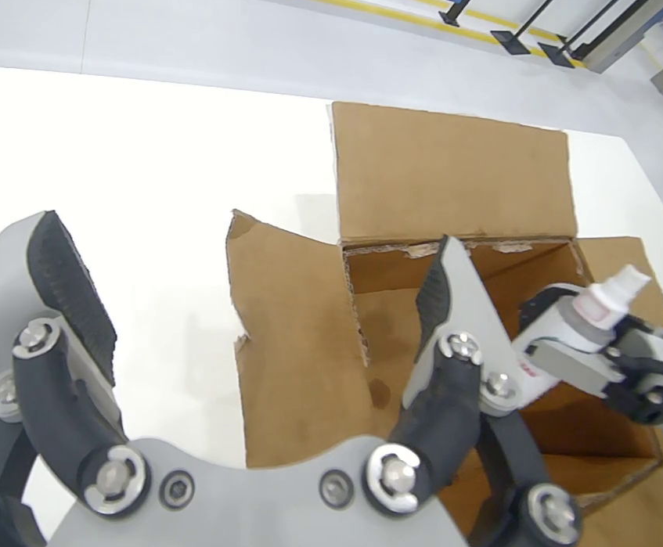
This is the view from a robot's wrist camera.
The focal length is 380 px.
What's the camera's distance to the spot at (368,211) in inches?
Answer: It's 12.5 inches away.
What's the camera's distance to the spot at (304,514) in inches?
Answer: It's 2.7 inches away.
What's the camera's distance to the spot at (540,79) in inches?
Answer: It's 113.5 inches away.
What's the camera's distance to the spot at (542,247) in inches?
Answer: It's 17.6 inches away.
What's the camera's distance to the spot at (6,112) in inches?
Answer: It's 14.0 inches away.
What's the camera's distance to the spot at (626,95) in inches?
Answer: It's 138.5 inches away.
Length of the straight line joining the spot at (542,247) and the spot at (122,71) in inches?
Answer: roughly 63.5 inches
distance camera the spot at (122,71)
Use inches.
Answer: The spot at (122,71) sits about 52.5 inches away.
